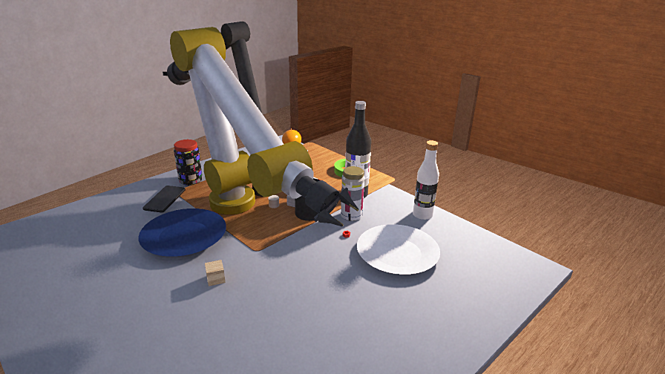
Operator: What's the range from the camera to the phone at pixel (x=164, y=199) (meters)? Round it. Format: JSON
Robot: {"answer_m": 1.4}
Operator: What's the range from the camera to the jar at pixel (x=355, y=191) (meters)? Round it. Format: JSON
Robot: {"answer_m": 1.3}
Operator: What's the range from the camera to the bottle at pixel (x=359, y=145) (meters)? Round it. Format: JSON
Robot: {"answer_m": 1.3}
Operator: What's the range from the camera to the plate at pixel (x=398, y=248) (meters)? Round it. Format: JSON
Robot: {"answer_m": 1.2}
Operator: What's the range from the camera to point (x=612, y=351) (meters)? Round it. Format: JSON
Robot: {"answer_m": 2.1}
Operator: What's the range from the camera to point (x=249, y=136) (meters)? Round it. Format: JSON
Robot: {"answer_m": 1.1}
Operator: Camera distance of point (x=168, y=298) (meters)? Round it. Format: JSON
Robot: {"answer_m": 1.0}
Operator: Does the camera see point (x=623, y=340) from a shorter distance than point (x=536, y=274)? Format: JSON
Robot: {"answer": false}
